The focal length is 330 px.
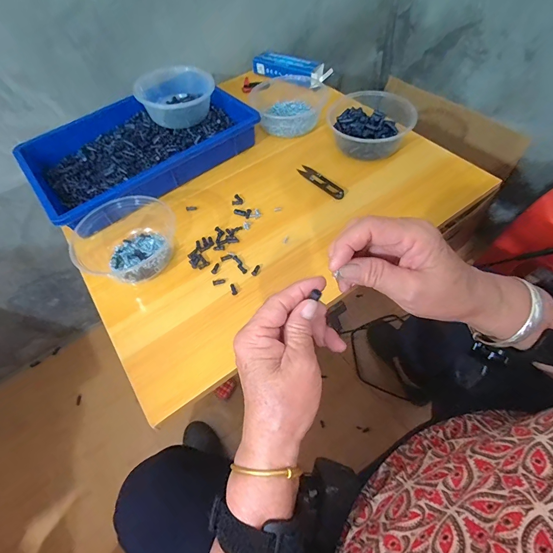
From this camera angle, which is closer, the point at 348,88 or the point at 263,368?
the point at 263,368

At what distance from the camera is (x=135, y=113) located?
65.5cm

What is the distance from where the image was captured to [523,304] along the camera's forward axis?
9.25 inches

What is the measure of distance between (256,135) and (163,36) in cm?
28.9

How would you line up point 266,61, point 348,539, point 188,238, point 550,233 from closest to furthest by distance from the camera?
point 348,539
point 188,238
point 550,233
point 266,61

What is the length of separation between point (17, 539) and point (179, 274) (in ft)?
2.580

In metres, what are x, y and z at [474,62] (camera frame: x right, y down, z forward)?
(0.501, -0.541, 0.841)

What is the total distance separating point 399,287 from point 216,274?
28.4cm

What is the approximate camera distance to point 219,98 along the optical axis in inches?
24.99

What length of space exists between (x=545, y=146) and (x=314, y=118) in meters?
0.608

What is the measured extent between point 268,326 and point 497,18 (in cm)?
88.8

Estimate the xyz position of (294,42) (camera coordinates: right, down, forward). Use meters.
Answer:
(0.045, -0.592, 0.839)

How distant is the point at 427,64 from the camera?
0.956 meters

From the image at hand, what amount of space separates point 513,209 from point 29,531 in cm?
147.2

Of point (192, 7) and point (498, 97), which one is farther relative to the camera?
point (498, 97)

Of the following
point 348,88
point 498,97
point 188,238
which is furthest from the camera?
point 348,88

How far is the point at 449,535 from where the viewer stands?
182 mm

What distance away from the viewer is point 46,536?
0.744m

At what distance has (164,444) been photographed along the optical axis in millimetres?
841

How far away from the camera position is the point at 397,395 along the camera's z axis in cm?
80.7

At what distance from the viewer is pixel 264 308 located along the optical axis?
238 millimetres

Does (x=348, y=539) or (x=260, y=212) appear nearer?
(x=348, y=539)

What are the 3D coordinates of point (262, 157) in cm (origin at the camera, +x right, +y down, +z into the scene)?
(-2.5, -21.4, 59.6)
